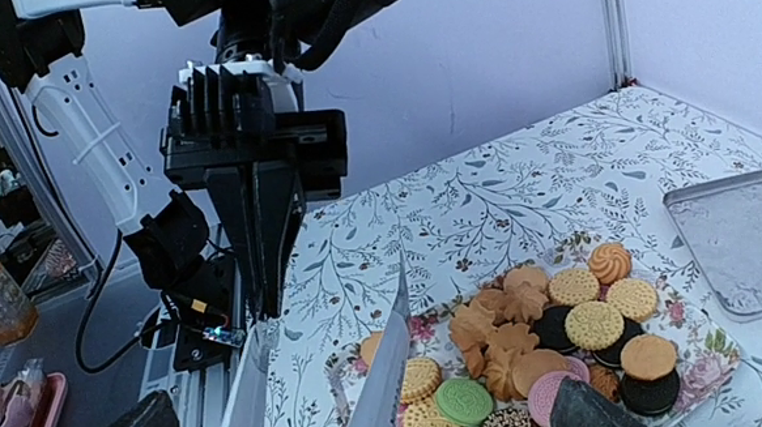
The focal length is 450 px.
Prompt: Coming at the golden cookie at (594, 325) from the side opposite the gripper: is that from the left or right in the image?
Response: right

Prompt: Would nudging the camera leftward bring the golden cookie closer to the middle of the view?
Response: no

